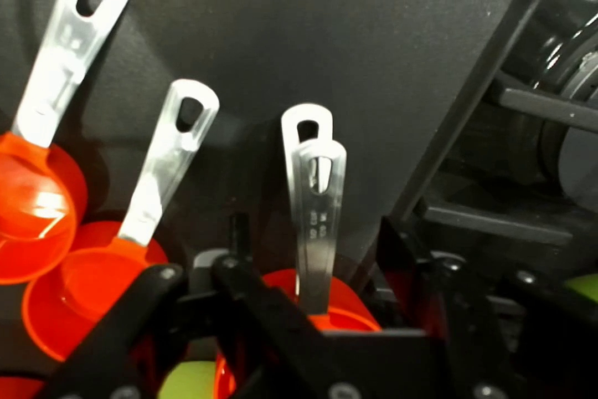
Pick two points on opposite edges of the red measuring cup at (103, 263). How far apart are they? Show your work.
True size ~ 13.2 cm
Opposite edges: (42, 350), (218, 104)
Size in pixels = sqrt((218 - 42)**2 + (350 - 104)**2) = 302 px
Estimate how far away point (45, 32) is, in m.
0.15
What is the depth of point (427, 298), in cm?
13.1
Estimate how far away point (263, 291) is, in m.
0.10
